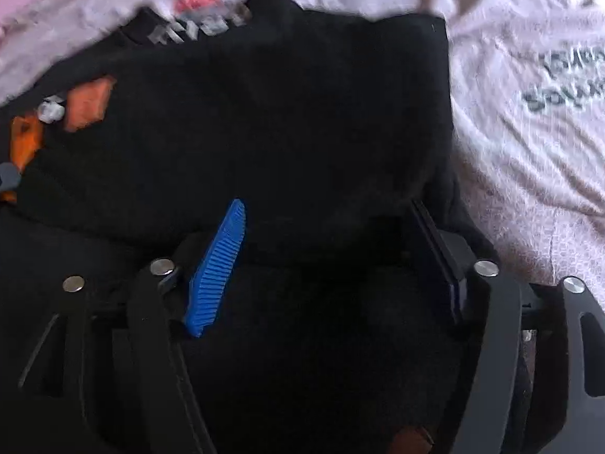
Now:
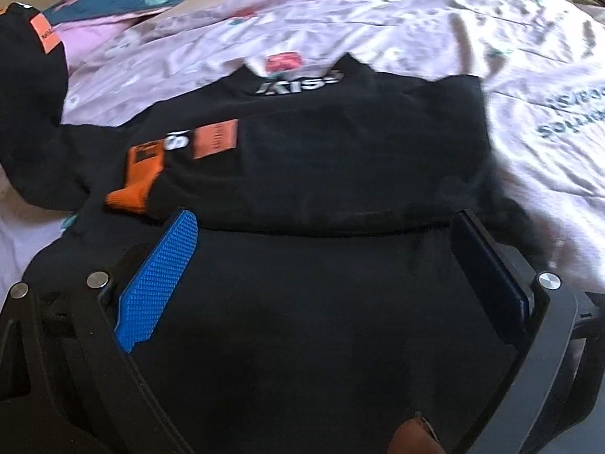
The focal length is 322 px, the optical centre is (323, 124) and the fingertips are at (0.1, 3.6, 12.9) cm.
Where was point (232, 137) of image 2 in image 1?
[102, 103]
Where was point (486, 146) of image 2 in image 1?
[444, 122]
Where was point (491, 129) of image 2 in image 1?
[456, 93]
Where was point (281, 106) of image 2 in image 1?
[164, 57]
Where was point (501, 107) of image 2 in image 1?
[471, 60]
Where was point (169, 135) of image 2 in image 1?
[43, 100]
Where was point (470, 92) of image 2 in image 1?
[426, 34]
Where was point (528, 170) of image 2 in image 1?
[507, 167]
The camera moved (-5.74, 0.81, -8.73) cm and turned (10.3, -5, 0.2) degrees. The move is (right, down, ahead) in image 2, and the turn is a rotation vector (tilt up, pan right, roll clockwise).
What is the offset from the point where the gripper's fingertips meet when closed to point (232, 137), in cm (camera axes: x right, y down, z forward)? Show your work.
In image 1: (102, 103)
Lens distortion: too large to triangulate
Depth ≈ 29.0 cm
Right of the camera ≈ -8.5 cm
Down from the camera ≈ 1.2 cm
From the fingertips = (right, down, depth) − fingertips = (-8.5, 1.2, 29.0) − (0.1, 3.6, 12.9) = (-8.6, -2.4, 16.1) cm
Between the fingers? no
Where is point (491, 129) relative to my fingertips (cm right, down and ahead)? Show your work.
In image 1: (456, 93)
Lens distortion: too large to triangulate
Depth ≈ 26.0 cm
Right of the camera ≈ 15.0 cm
Down from the camera ≈ 0.5 cm
From the fingertips = (right, down, depth) − fingertips = (15.0, 0.5, 26.0) − (0.1, 3.6, 12.9) = (14.9, -3.1, 13.1) cm
Between the fingers? no
